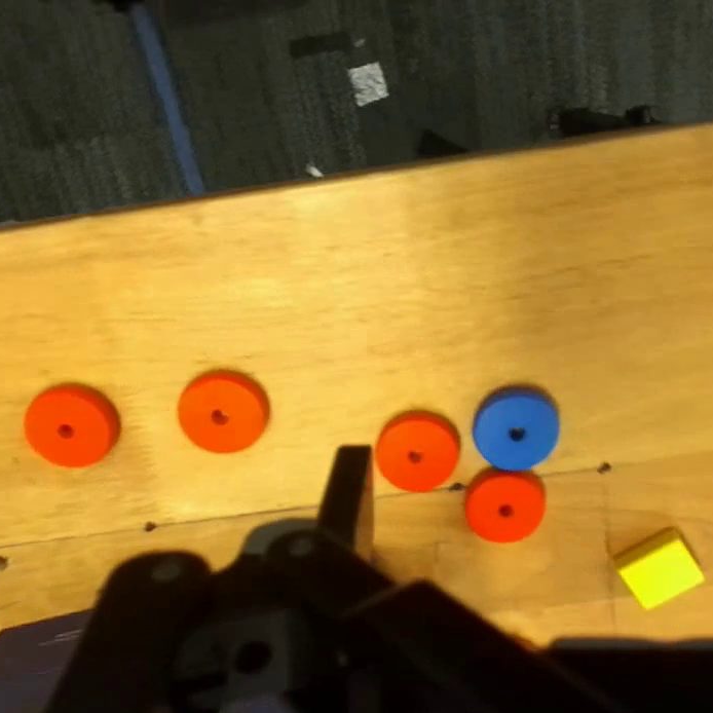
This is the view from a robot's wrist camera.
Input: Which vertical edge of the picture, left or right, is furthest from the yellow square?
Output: left
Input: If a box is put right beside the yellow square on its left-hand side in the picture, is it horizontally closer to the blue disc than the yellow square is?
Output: yes
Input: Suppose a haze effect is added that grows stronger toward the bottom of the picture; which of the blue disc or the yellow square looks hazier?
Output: the yellow square
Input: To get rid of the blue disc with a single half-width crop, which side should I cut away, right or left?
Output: right
